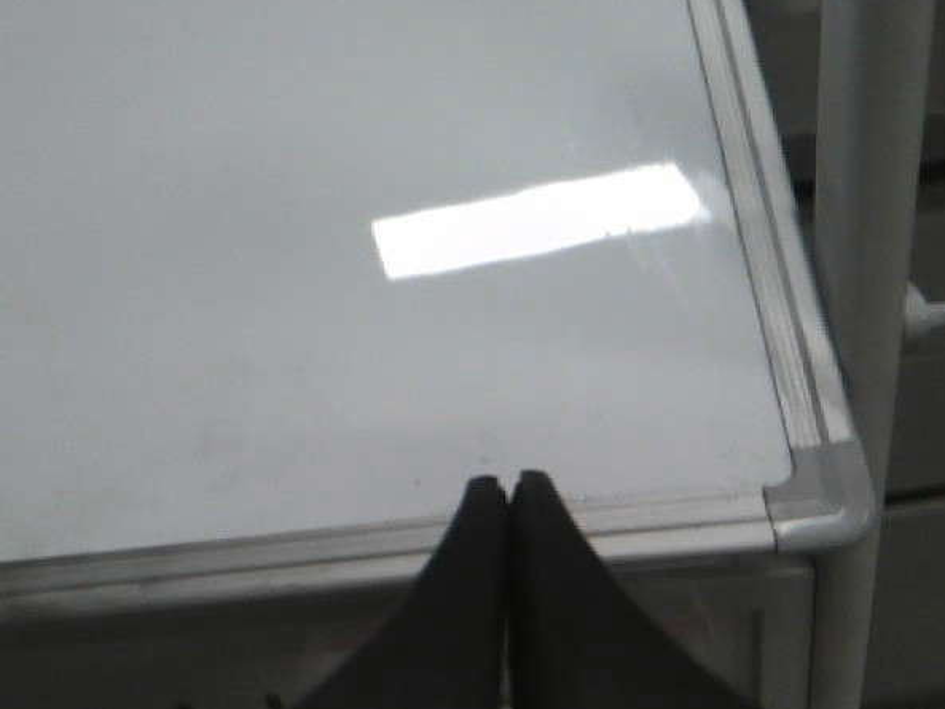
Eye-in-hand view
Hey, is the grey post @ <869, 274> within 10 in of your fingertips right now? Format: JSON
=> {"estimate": true}
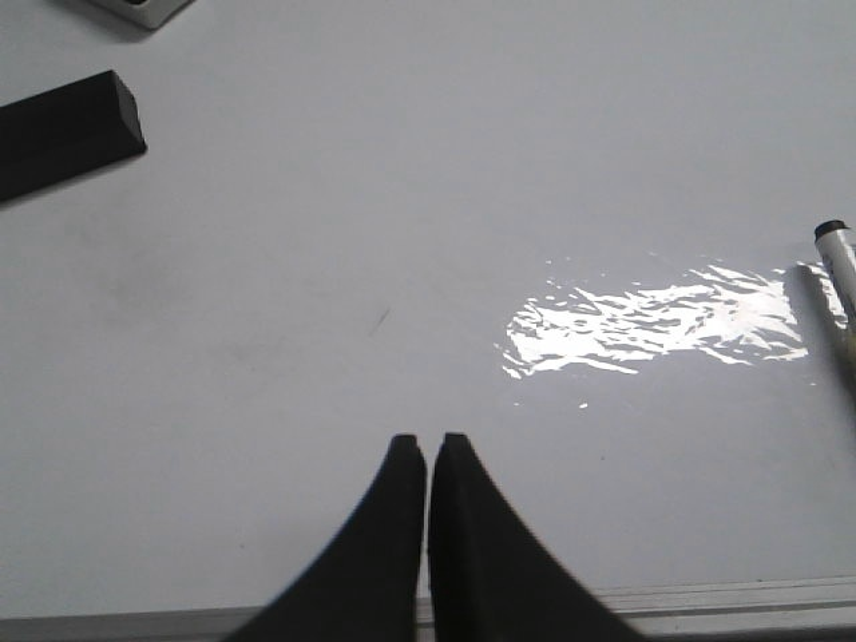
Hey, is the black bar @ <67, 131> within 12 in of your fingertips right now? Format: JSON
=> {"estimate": false}
